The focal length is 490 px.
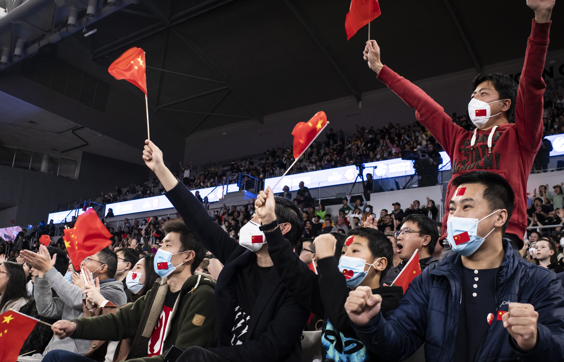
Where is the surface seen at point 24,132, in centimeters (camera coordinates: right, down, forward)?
(-1127, -211, 2175)

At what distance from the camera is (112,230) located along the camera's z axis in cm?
1920

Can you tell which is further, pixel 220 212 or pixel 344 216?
pixel 220 212

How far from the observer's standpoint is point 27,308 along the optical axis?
3.78 metres

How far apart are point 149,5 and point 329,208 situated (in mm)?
9580

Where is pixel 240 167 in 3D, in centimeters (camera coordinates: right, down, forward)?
(-179, -57, 2159)

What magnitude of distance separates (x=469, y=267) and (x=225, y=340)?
118 cm

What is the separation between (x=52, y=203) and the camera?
79.3 ft

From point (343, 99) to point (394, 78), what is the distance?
709 inches

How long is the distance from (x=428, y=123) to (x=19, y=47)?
16.5 meters

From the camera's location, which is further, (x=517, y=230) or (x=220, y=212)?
(x=220, y=212)

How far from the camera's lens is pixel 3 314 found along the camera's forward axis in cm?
288

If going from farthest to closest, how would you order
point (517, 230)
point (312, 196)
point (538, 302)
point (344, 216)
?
point (312, 196), point (344, 216), point (517, 230), point (538, 302)

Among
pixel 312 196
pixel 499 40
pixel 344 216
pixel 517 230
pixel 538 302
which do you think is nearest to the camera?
pixel 538 302

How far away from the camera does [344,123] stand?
20.5 meters

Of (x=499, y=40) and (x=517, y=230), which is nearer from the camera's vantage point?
(x=517, y=230)

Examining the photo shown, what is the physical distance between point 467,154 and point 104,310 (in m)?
2.38

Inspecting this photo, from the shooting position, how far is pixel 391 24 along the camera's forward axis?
16.0 m

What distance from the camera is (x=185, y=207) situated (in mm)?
2622

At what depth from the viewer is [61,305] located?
3.51m

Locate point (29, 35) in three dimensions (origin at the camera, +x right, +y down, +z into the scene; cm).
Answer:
(-805, -464, 1597)

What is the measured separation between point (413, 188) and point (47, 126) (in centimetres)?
1646

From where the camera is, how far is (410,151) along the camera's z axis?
494 inches
